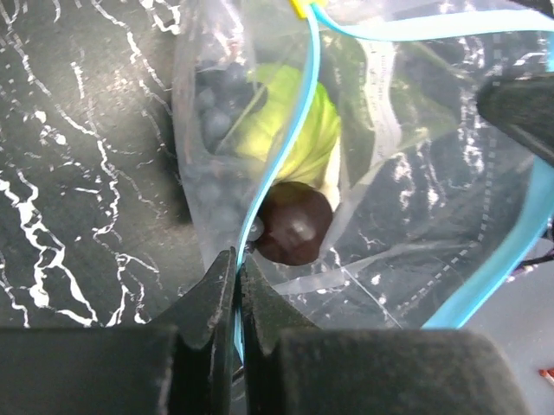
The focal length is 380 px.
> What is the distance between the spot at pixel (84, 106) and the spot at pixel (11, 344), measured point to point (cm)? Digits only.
29.8
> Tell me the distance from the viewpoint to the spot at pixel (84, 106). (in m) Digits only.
0.283
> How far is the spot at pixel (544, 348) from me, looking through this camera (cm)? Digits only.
63.1
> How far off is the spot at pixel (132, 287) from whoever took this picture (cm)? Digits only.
32.4
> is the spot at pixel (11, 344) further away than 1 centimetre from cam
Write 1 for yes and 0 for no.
1
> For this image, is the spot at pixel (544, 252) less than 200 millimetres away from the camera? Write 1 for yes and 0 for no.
0
